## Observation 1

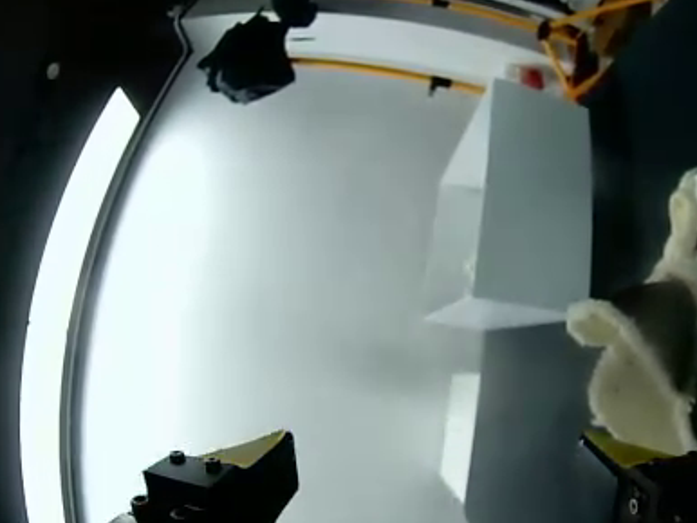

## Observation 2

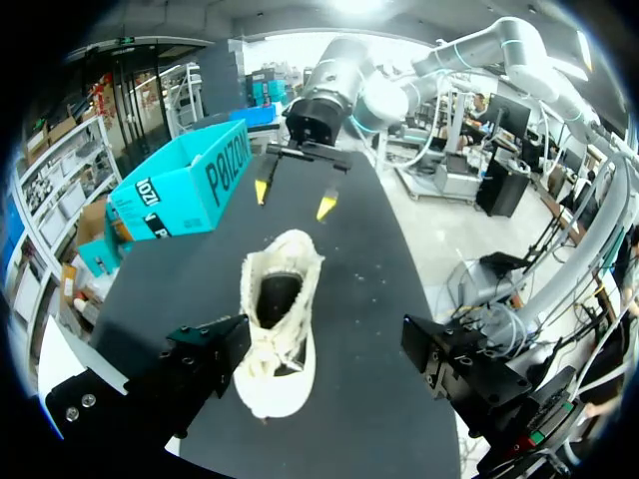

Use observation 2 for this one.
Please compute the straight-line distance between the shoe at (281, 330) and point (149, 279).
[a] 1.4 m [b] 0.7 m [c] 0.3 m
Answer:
c
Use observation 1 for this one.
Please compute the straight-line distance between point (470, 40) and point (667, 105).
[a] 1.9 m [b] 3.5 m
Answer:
a
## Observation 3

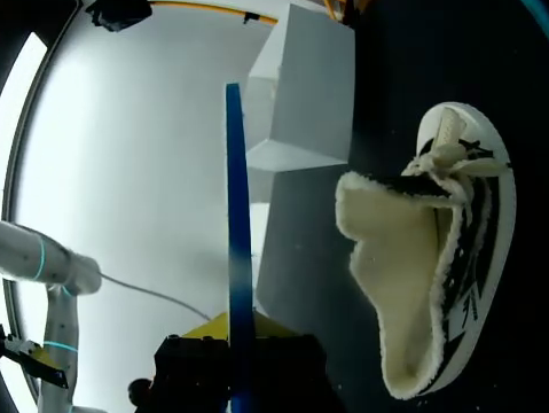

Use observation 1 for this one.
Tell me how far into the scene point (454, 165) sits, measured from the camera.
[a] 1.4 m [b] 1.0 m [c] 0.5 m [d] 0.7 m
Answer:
d
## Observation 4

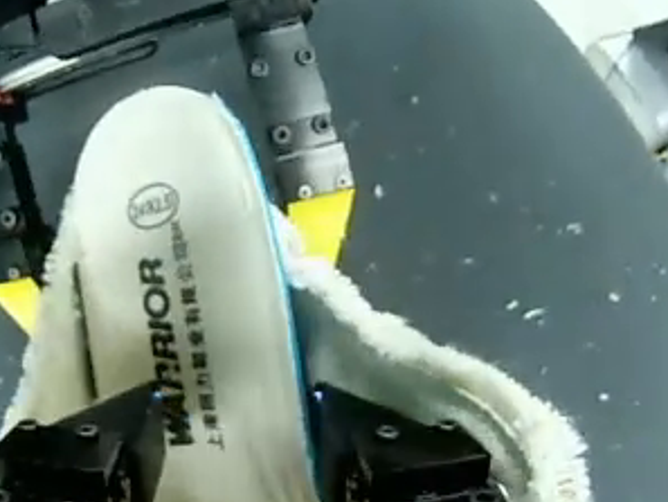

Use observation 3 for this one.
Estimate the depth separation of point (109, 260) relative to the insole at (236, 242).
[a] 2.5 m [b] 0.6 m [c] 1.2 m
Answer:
c
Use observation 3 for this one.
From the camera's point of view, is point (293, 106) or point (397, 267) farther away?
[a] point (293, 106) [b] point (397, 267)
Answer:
a
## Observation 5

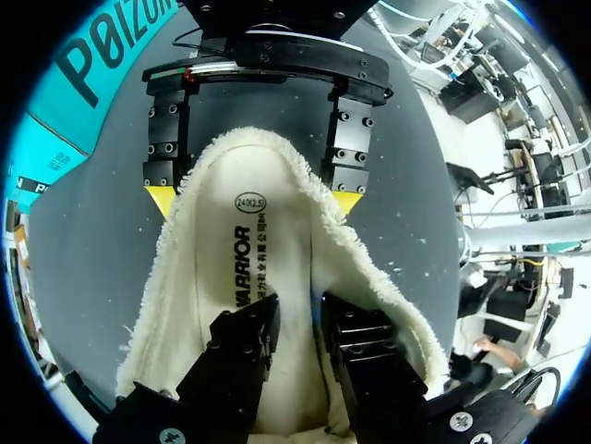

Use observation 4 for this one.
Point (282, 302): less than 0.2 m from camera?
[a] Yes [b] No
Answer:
a
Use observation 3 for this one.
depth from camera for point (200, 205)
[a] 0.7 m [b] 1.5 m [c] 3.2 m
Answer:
b
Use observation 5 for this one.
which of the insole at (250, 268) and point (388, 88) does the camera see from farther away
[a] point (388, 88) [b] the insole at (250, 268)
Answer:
b
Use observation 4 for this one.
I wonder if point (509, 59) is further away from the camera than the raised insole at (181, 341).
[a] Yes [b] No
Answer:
a
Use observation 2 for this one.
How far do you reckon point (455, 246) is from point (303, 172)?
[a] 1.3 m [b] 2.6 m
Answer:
a
